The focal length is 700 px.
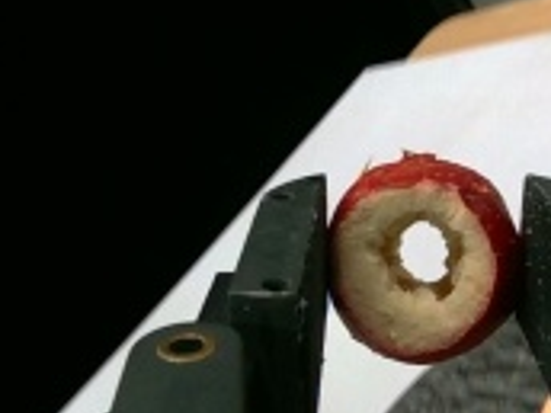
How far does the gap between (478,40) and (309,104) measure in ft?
3.330

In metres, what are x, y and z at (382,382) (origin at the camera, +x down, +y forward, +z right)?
(0.077, 0.300, 0.047)

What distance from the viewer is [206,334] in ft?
0.246

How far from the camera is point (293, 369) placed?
0.077 metres

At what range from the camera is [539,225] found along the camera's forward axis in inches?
3.67

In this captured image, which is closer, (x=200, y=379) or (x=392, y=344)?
(x=200, y=379)

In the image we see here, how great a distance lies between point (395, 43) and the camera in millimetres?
1641

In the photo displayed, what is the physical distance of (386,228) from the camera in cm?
10.0

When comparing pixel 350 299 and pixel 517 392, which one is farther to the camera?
pixel 517 392

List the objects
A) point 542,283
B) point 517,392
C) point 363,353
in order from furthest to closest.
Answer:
point 363,353
point 517,392
point 542,283

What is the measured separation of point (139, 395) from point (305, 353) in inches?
0.79

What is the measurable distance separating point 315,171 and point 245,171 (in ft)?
3.035

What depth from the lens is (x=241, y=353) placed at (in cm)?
7.2

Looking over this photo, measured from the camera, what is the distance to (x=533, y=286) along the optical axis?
9.6cm

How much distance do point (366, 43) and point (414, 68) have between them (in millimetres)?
1086

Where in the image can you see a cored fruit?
(424, 257)

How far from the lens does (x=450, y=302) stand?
0.322ft

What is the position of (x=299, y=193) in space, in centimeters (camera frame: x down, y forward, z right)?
(-0.2, 10.6, 0.4)
